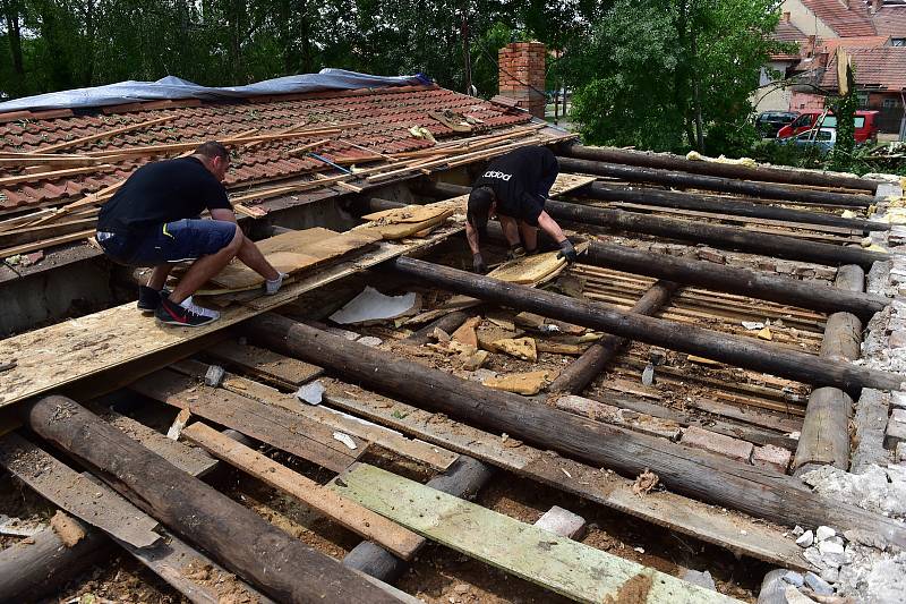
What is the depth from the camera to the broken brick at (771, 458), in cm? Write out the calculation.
Edge pixels: (753, 452), (790, 463)
True size across the line of sight: about 18.7 cm
Size in pixels = sqrt((790 - 753)^2 + (463 - 452)^2) = 39 px
Focal length: about 640 px
Distance = focal length * true size / size in pixels = 640 * 18.7 / 39 = 306.9 cm
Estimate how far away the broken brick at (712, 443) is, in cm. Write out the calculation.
Edge pixels: (682, 433), (752, 453)
True size across the line of sight: about 36.2 cm
Size in pixels = sqrt((752 - 682)^2 + (453 - 433)^2) = 73 px
Distance = focal length * true size / size in pixels = 640 * 36.2 / 73 = 317.4 cm
